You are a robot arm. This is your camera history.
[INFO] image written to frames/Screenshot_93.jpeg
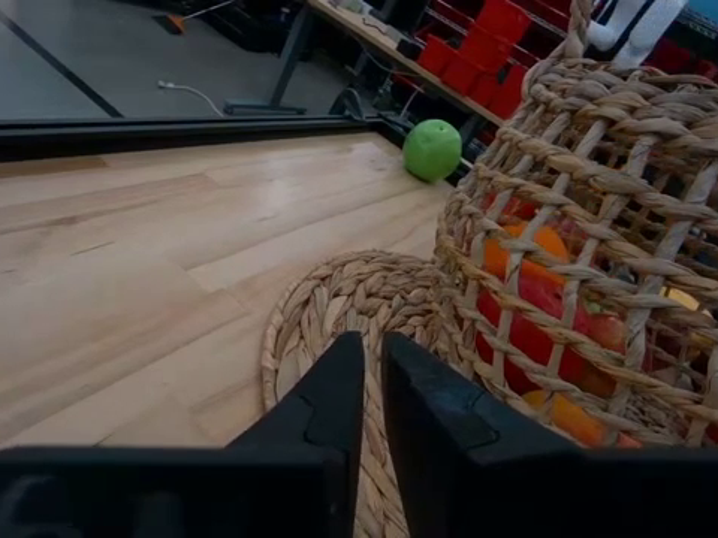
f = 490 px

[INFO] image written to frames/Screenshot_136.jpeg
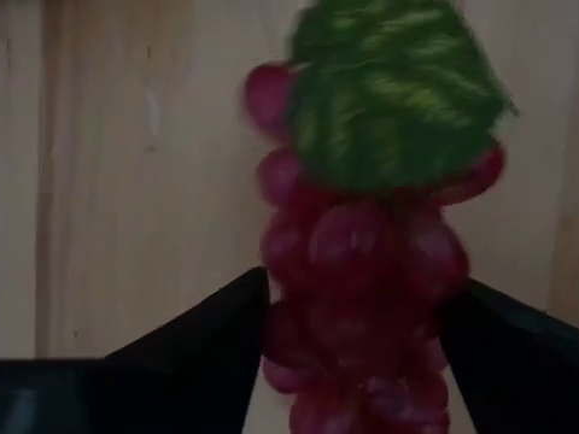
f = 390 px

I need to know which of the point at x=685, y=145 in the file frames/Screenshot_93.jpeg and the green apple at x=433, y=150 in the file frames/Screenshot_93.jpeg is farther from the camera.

The green apple at x=433, y=150 in the file frames/Screenshot_93.jpeg.

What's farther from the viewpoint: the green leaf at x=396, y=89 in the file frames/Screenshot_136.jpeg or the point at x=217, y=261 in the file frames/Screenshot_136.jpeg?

The point at x=217, y=261 in the file frames/Screenshot_136.jpeg.

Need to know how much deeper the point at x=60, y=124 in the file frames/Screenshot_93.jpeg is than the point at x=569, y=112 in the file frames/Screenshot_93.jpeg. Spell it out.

Twelve centimetres.

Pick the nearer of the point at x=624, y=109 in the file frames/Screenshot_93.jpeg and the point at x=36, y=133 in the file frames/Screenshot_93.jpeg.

The point at x=624, y=109 in the file frames/Screenshot_93.jpeg.

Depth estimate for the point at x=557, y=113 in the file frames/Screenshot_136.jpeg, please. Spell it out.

Thirteen centimetres.

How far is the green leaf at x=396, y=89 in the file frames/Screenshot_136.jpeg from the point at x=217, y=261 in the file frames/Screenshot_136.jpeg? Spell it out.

Nine centimetres.

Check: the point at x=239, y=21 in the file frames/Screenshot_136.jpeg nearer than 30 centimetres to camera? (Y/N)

Y.

